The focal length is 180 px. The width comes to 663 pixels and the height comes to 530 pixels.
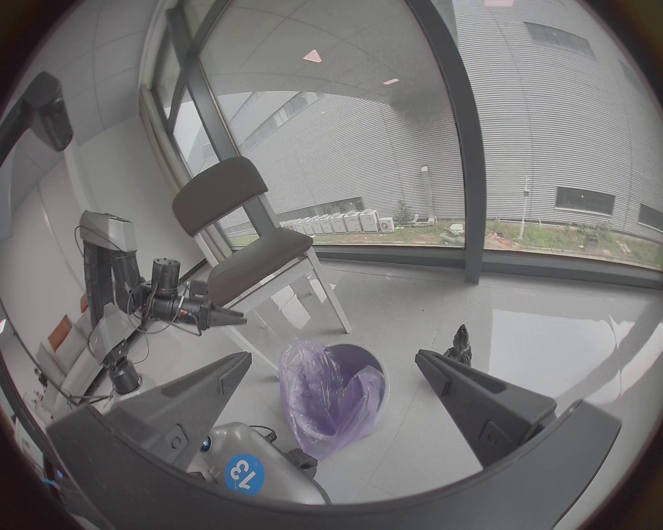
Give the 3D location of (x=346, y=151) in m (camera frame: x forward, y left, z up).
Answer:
(0.750, -0.079, 0.529)

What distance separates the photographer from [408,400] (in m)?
0.425

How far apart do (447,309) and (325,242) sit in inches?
33.96

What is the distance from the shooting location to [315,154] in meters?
0.850

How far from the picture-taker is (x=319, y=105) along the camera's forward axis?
65.4cm

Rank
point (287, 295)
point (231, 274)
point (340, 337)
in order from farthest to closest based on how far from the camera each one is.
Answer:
point (287, 295), point (340, 337), point (231, 274)

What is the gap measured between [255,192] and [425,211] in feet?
2.434

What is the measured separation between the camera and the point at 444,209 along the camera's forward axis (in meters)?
0.657

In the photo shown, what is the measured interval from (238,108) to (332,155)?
2.664 feet

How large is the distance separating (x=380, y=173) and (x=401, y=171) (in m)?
0.101

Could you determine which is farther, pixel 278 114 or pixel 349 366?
pixel 278 114

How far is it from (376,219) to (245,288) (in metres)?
0.718

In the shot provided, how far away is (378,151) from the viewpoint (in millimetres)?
671

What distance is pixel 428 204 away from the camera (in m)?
0.694

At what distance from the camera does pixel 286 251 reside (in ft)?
1.590

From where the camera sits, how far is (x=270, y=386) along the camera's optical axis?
0.621m

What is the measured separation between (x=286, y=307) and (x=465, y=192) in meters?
1.012

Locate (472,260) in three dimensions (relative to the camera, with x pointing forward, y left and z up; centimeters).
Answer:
(56.4, -53.5, 1.6)

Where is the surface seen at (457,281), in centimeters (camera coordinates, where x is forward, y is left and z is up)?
(66.1, -53.8, -7.1)

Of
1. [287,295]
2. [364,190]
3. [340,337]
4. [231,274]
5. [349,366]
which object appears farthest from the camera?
[287,295]

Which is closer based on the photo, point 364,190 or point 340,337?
point 340,337

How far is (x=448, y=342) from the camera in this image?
1.640 ft
